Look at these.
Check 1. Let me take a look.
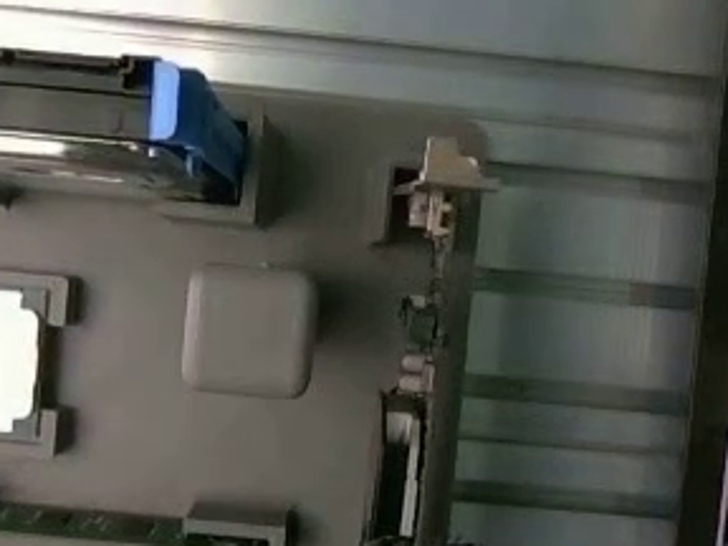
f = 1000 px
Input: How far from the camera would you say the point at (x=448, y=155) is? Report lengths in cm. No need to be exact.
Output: 24
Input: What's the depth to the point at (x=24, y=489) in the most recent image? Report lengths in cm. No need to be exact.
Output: 36
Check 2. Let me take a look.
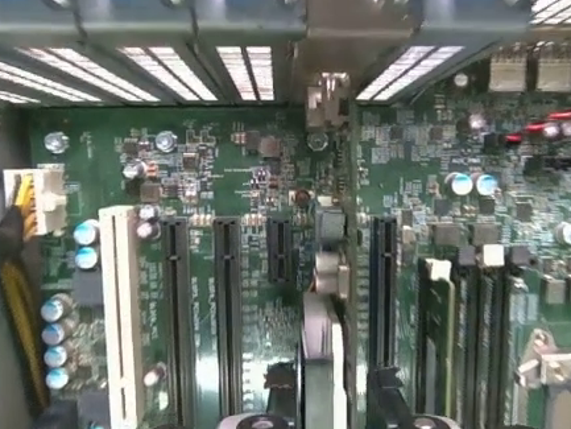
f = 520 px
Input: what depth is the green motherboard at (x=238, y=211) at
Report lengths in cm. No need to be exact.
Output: 21
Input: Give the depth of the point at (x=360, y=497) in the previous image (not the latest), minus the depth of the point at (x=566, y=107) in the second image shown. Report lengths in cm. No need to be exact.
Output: 17
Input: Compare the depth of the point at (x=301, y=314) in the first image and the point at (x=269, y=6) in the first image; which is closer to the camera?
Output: point at (x=301, y=314) in the first image
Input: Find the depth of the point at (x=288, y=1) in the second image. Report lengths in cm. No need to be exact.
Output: 9
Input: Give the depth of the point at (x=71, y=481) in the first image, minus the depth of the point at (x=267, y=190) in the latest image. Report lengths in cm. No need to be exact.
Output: 16
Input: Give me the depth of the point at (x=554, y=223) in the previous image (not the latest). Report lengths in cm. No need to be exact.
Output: 37
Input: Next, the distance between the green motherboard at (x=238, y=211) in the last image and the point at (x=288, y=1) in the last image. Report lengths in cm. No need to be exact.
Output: 12
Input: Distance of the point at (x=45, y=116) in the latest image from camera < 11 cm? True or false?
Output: false
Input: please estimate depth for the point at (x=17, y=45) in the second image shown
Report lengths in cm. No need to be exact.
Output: 11
